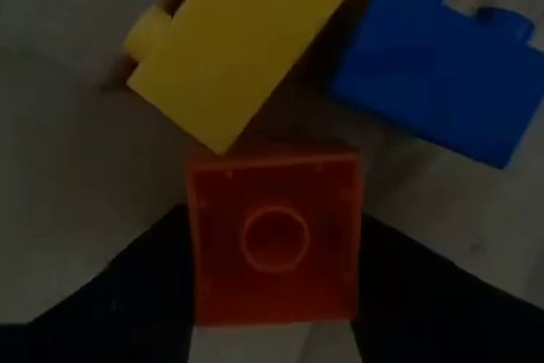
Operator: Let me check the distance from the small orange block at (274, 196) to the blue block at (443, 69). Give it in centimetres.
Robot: 3.4
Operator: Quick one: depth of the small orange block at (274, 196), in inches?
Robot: 3.3
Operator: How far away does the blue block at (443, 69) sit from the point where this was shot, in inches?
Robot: 2.6
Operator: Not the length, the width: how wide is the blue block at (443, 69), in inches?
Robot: 0.7
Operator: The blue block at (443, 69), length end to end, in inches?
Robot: 1.1
